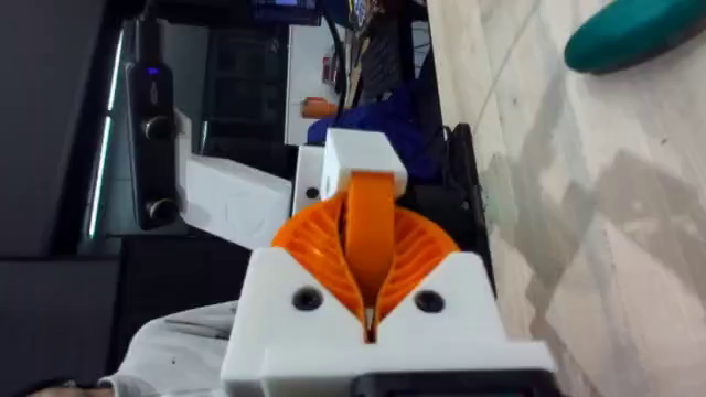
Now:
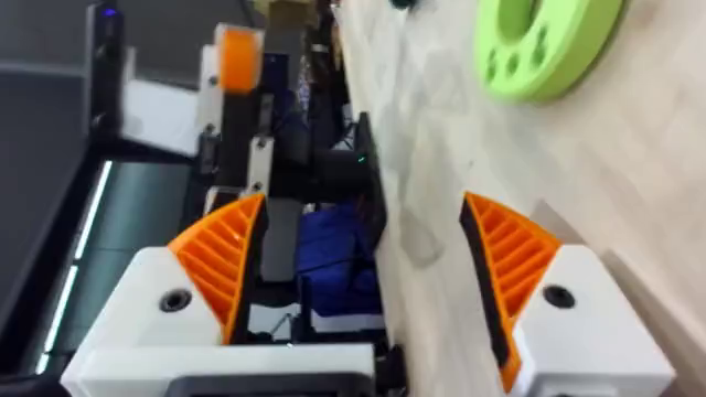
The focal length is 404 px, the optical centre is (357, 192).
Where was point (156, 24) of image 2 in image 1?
out of view
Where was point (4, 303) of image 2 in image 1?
[46, 182]
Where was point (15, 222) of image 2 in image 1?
[41, 96]
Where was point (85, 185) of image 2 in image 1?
[106, 55]
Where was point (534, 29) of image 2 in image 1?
out of view
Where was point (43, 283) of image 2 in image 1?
[78, 162]
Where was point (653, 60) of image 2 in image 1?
out of view
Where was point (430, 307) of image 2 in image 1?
out of view
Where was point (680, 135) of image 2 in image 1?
out of view
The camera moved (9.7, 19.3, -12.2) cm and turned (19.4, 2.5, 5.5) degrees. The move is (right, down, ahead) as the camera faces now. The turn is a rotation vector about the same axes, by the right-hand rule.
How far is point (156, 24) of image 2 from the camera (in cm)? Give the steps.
Same point in image 1: out of view, so can't triangulate
Depth by eye: about 264.8 cm
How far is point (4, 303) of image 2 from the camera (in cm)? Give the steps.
Same point in image 1: (46, 182)
Lens distortion: small
Without the rotation = (46, 182) rotated by (-19.4, -2.5, -5.5) degrees = (2, 360)
Disparity in y = 360 - 303 = 57 px
Pixels from centre = 360 - 192 = 168 px
Depth = (focal length * move down - pixels from centre * move ahead) / disparity = (404 * 19.3 - 168 * (-12.2)) / 57 = (7797.2 - (-2049.6)) / 57 = 9846.8 / 57 = 172.8 cm
